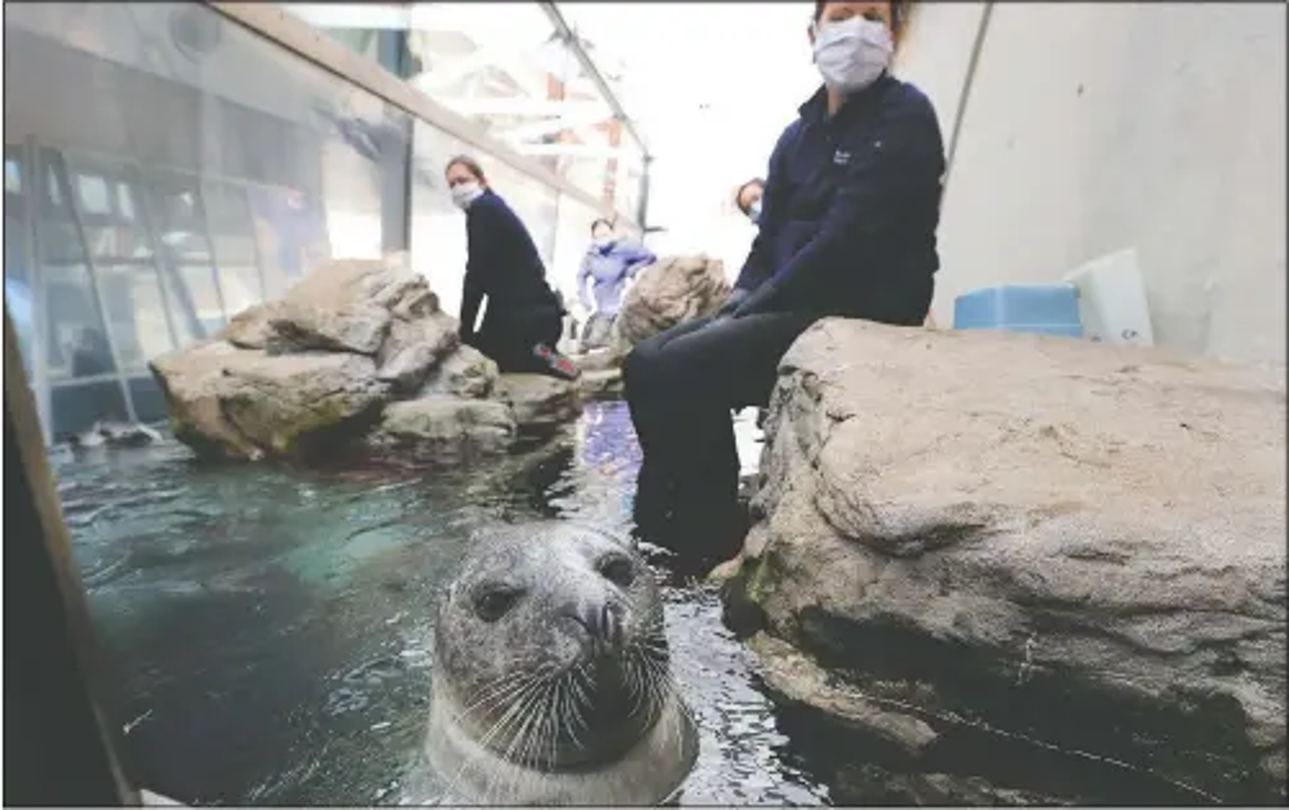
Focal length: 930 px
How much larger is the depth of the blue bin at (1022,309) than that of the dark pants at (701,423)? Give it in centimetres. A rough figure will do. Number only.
36
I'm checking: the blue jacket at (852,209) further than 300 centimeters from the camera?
No.
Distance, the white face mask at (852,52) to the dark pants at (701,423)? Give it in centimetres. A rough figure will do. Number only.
93
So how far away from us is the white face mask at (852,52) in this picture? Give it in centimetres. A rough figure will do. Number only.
157
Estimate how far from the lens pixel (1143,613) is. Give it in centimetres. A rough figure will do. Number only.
128
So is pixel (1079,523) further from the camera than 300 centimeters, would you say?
No.
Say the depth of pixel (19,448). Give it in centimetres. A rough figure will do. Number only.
93
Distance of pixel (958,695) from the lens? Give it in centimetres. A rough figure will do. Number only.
140
